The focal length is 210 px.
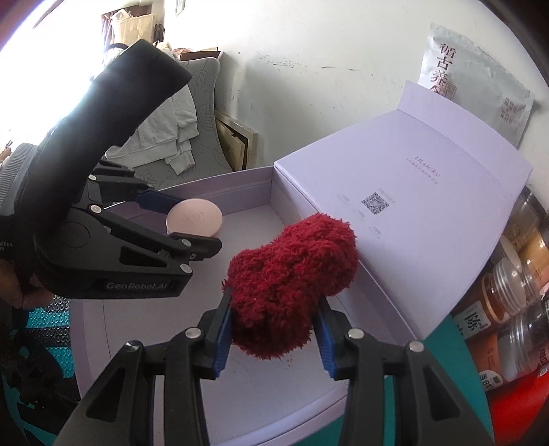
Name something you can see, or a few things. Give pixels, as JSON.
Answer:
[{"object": "silver pouch", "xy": [480, 79]}]

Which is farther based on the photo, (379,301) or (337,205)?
(337,205)

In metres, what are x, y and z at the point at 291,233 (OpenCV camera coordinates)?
(0.010, -0.001, 0.114)

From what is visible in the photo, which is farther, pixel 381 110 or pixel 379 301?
pixel 381 110

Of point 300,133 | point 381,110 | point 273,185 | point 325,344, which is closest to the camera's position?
point 325,344

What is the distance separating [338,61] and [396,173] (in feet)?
1.185

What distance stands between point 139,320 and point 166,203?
0.375 ft

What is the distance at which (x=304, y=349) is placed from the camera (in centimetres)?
15.5

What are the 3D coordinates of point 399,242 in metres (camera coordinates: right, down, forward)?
(0.103, 0.006, 0.151)

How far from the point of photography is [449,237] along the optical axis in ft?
0.451

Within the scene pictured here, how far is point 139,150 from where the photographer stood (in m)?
0.586

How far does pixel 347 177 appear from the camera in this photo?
197 mm

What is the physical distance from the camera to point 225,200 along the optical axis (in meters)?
0.239

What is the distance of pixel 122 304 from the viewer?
6.11 inches

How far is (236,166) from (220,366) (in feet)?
2.886

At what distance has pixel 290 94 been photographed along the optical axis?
49.9cm

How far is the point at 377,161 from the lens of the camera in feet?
0.657

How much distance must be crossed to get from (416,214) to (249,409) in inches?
8.40
